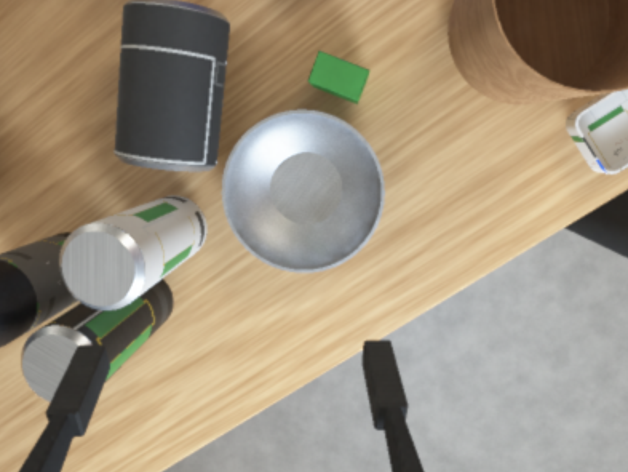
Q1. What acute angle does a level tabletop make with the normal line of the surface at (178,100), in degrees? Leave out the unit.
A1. 63

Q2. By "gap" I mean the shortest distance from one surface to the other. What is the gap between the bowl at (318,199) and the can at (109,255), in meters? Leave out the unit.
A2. 0.026

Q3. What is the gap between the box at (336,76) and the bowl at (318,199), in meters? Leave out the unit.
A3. 0.015

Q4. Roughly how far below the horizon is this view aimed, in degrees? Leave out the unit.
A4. 77

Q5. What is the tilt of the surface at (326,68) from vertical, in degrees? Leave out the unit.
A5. 90

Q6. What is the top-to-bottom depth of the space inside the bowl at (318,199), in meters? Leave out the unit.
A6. 0.031

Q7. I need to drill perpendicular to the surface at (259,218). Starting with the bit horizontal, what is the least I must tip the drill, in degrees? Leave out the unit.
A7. 54

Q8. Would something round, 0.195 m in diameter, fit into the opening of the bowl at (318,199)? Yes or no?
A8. no

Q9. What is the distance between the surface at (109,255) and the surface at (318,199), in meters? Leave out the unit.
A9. 0.172

